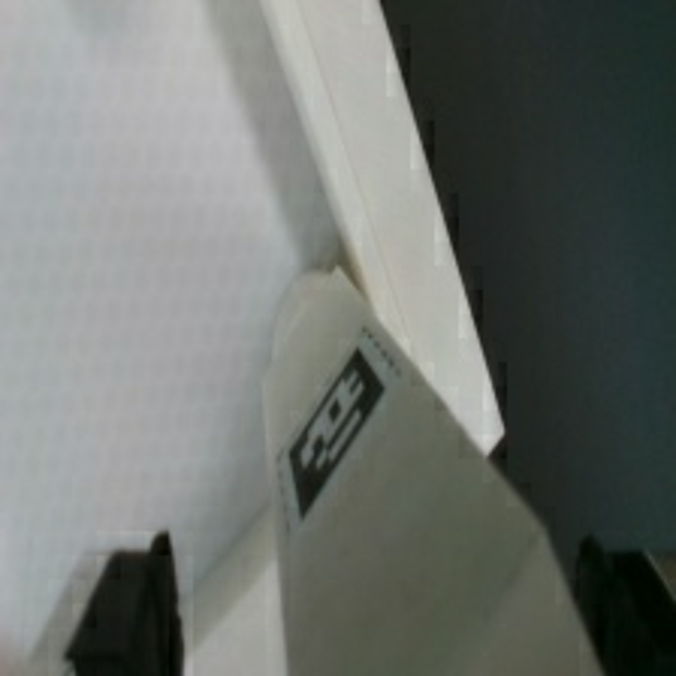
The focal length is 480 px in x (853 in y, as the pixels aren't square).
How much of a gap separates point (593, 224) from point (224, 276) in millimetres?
147

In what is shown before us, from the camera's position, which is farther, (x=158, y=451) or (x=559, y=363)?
(x=559, y=363)

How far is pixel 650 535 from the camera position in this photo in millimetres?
222

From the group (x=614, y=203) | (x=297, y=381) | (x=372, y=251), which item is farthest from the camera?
(x=614, y=203)

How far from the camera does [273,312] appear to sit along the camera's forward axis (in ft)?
0.561

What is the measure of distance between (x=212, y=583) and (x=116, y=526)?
1.41 inches

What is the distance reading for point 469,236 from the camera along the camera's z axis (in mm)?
186

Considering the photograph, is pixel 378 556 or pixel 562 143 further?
pixel 562 143

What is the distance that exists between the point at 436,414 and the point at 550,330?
14.4 centimetres

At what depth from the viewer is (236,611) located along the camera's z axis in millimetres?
162

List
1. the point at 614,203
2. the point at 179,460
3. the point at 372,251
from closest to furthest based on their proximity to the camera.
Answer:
the point at 372,251, the point at 179,460, the point at 614,203

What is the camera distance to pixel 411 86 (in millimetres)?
174

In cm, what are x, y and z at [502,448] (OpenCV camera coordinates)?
(6.7, 2.7, 20.1)

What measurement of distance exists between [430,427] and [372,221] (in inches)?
3.22

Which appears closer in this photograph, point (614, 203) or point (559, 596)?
point (559, 596)

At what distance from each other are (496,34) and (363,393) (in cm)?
12.0

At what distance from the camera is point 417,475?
0.224ft

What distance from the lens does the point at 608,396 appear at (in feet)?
0.681

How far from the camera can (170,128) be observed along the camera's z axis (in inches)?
6.14

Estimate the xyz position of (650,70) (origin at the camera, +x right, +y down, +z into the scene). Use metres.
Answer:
(0.123, -0.059, 0.192)

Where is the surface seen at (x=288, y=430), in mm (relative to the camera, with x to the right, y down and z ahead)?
(-13, 13, 112)

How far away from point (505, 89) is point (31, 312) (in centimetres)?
17.1

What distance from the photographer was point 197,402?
170 mm
